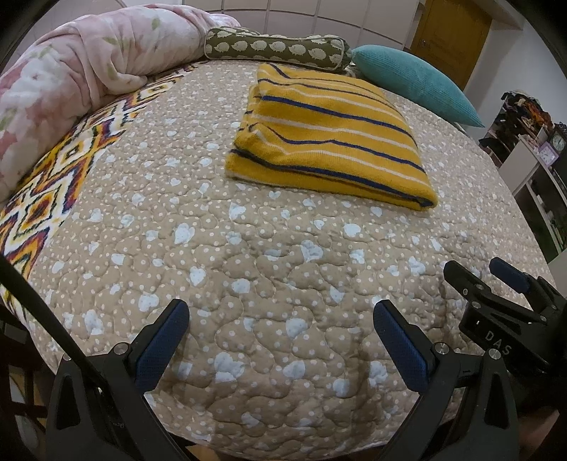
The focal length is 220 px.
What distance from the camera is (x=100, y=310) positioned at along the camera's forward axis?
0.101 m

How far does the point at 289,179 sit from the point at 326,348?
13.7 cm

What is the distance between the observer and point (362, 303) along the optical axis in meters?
0.137

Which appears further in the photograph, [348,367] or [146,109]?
[146,109]

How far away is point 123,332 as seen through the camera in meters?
0.100

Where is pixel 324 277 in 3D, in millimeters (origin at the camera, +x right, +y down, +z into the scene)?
(29, 27, 145)

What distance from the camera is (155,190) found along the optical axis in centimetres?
17.2

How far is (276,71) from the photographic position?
0.786ft

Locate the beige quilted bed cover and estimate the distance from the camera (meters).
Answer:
[248,266], 0.143 meters

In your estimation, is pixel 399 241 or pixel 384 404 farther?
pixel 399 241

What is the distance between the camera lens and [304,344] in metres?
0.117

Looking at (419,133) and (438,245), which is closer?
(438,245)

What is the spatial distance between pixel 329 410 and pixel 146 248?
164 mm

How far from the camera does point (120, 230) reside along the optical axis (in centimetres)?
14.0

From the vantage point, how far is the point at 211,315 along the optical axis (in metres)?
0.120

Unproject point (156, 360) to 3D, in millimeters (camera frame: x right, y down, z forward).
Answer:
(-52, 50, 69)

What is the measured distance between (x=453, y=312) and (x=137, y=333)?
0.242 metres

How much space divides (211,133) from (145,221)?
141mm
